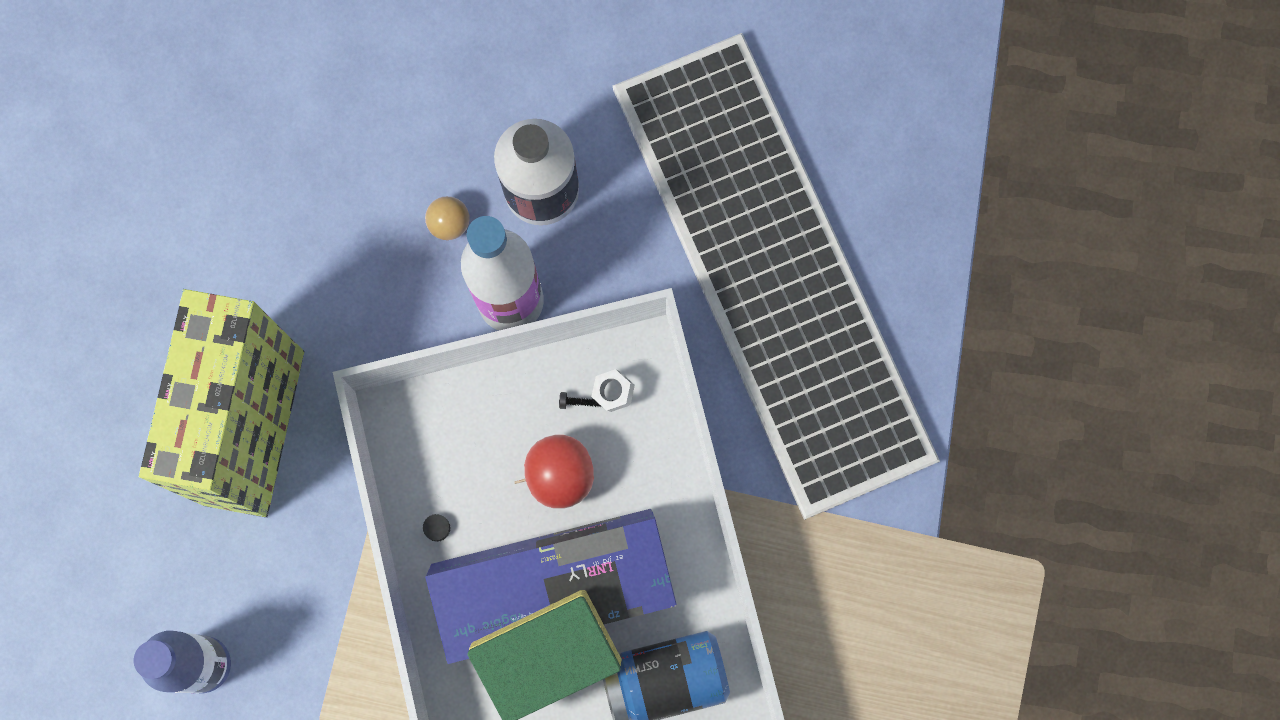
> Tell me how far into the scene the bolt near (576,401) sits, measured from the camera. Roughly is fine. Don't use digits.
five feet
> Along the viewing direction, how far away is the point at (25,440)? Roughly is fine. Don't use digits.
five feet
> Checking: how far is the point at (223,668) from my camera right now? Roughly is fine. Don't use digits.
five feet
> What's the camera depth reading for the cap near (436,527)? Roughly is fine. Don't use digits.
five feet
